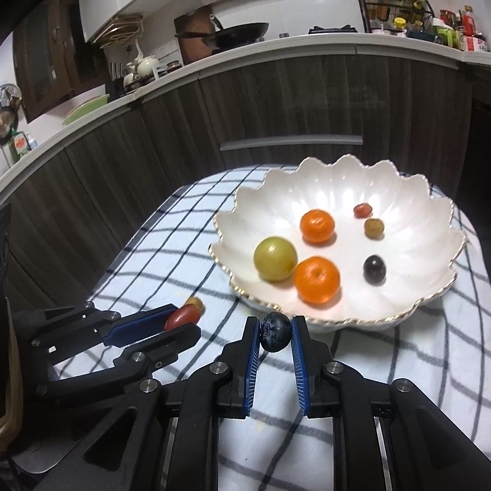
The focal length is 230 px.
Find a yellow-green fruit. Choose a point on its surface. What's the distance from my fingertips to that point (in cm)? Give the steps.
Where the fingertips would meet: pixel (276, 324), depth ≈ 12.9 cm
Yellow-green fruit: pixel (274, 256), depth ≈ 23.7 cm
Ahead = object depth - fingertip depth = 23.7 - 12.9 = 10.8 cm
Right of the fingertips ≈ -0.1 cm
Down from the fingertips ≈ -4.1 cm
Total distance = sqrt(ahead^2 + right^2 + down^2) = sqrt(10.8^2 + (-0.1)^2 + (-4.1)^2) = 11.6 cm
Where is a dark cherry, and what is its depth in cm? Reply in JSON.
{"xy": [375, 270], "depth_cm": 22.5}
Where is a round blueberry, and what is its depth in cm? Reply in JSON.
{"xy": [276, 329], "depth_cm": 11.0}
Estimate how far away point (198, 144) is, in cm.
91.7
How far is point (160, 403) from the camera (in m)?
0.06
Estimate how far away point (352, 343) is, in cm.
20.3
